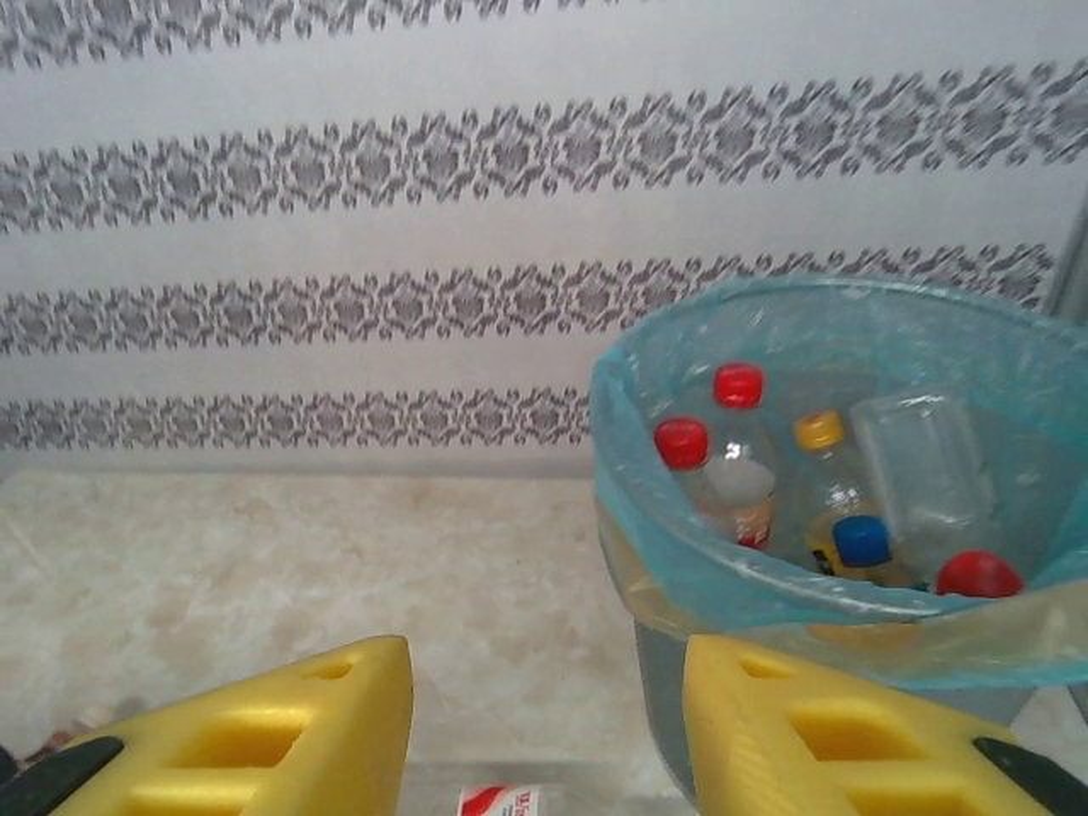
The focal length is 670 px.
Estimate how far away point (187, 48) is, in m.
0.530
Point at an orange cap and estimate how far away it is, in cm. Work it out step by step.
Position in the image: (818, 432)
Endpoints: (796, 438), (841, 423)
Size in the image = √((841 - 796)² + (438 - 423)²) = 47 px
True size ≈ 3.0 cm
Depth = focal length × true size / size in the image = 670 × 3.0 / 47 = 42.8 cm
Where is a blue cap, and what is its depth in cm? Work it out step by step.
Position in the image: (862, 543)
Endpoints: (856, 515), (867, 567)
Size in the image = √((867 - 856)² + (567 - 515)²) = 53 px
True size ≈ 3.1 cm
Depth = focal length × true size / size in the image = 670 × 3.1 / 53 = 39.2 cm
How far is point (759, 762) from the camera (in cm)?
6.4
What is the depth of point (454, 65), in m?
0.514
